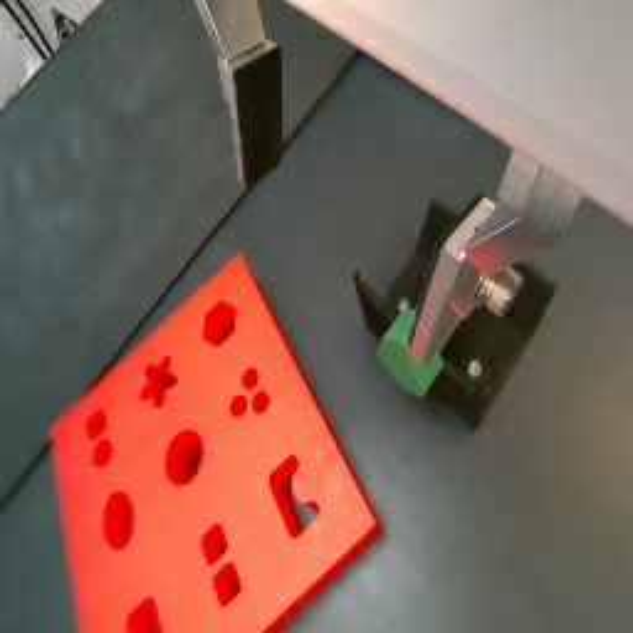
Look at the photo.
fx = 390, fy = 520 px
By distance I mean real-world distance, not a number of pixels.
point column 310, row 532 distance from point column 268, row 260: 0.23 m
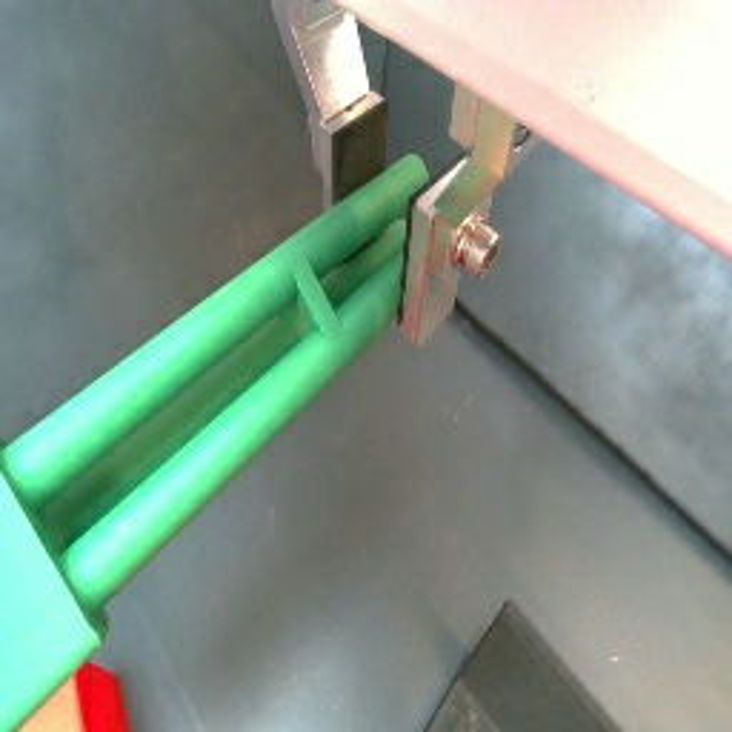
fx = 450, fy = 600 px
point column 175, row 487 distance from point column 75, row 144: 0.21 m
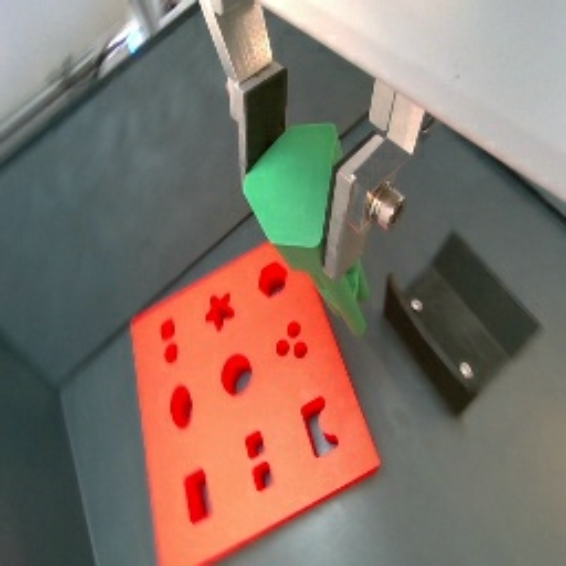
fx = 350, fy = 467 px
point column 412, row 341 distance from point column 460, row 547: 0.16 m
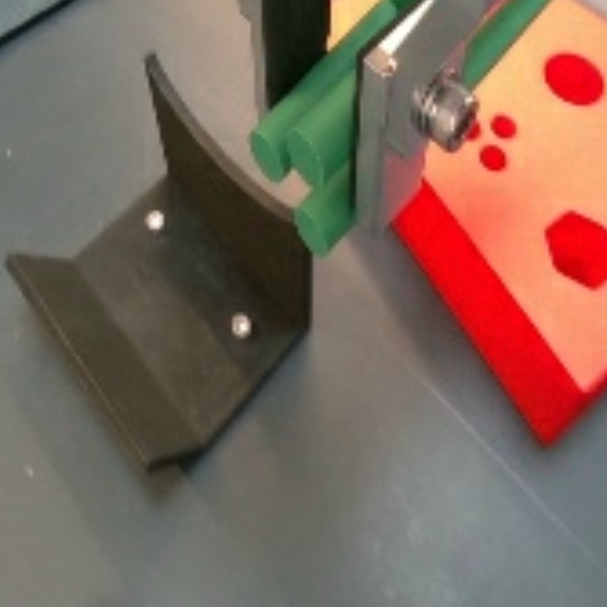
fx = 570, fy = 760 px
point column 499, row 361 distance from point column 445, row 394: 0.03 m
